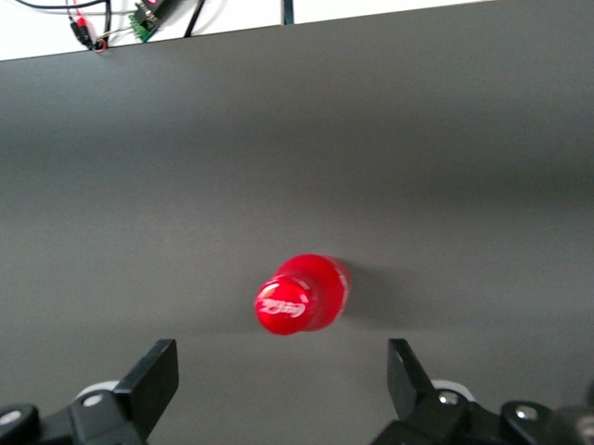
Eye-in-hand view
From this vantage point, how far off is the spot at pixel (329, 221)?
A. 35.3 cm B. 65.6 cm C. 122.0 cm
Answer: A
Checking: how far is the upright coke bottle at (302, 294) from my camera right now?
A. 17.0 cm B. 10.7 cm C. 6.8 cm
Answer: A
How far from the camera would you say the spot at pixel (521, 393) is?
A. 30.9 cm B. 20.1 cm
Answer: A
